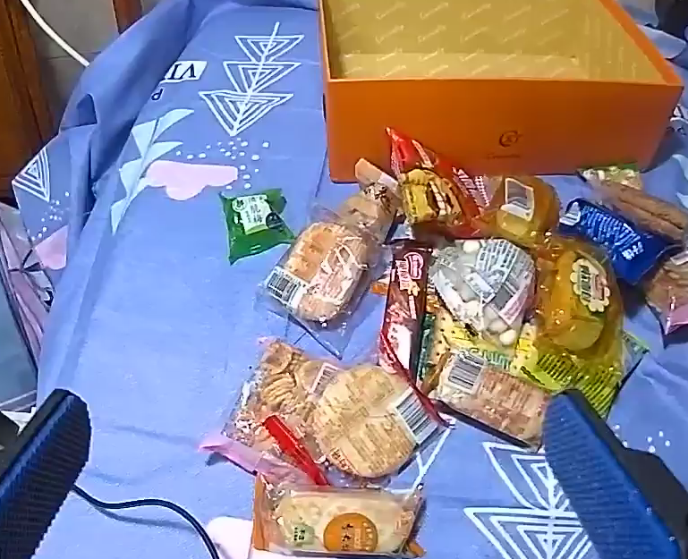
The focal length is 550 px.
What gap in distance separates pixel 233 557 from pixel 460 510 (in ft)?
0.49

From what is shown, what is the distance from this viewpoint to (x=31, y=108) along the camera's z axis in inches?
25.79

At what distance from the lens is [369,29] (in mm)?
589

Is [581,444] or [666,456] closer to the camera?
[581,444]

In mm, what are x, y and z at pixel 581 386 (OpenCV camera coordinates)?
(169, 78, 361)

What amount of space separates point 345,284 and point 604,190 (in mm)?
242

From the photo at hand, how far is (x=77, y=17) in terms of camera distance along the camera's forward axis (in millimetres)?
723

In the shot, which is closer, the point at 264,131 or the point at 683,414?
the point at 683,414

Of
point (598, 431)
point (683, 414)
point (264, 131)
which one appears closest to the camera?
point (598, 431)

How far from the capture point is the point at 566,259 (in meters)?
0.37

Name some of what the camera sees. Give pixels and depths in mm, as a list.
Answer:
- orange box [502, 119]: 442 mm
- single rice-cracker packet [337, 520]: 311 mm

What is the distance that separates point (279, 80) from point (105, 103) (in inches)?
8.05

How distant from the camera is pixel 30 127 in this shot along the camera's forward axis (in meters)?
0.67

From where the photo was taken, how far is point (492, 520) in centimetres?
32.7

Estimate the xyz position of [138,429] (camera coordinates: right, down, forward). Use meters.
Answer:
(-0.147, 0.111, 0.369)

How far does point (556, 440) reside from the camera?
10.9 cm

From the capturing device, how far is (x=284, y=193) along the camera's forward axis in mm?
496

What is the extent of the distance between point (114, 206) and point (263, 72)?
23.0cm
